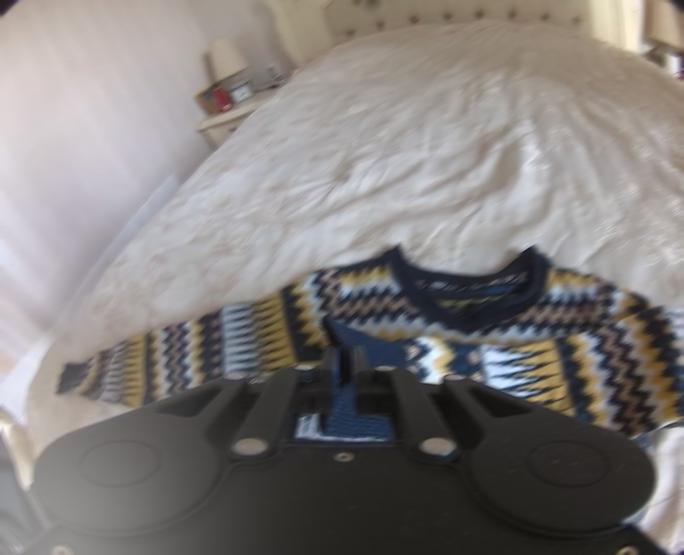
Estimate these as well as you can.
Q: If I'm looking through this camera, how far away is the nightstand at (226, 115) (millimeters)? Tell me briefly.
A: The distance between the lens and the nightstand at (226, 115) is 1457 mm.
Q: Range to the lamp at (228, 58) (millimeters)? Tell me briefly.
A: The camera is separated from the lamp at (228, 58) by 1386 mm.
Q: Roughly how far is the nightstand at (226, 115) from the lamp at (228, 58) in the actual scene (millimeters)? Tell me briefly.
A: From the nightstand at (226, 115) to the lamp at (228, 58) it is 375 mm.
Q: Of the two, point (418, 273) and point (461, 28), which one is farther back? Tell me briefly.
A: Of point (418, 273) and point (461, 28), the one sitting further away is point (461, 28).
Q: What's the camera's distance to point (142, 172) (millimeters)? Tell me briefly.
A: Relative to the camera, point (142, 172) sits at a depth of 1271 mm.
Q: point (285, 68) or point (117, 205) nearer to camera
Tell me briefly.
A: The nearer to the camera, of point (285, 68) and point (117, 205), is point (117, 205).
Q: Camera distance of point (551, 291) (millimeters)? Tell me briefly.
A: The distance between the lens and point (551, 291) is 281 mm.
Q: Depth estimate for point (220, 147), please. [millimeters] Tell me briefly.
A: Point (220, 147) is at a depth of 839 mm.
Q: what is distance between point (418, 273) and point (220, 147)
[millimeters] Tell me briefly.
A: The direct distance between point (418, 273) and point (220, 147) works out to 768 mm.
